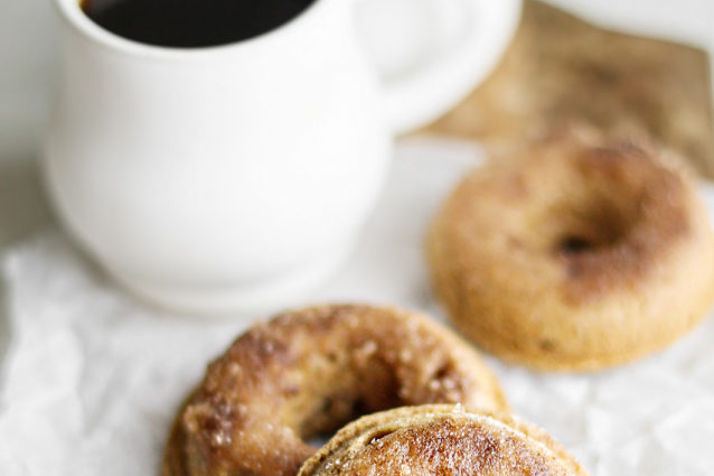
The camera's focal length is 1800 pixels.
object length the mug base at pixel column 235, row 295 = 0.063 m
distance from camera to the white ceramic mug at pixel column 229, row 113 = 0.457 m
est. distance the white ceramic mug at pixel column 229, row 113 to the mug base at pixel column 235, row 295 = 0.063 m
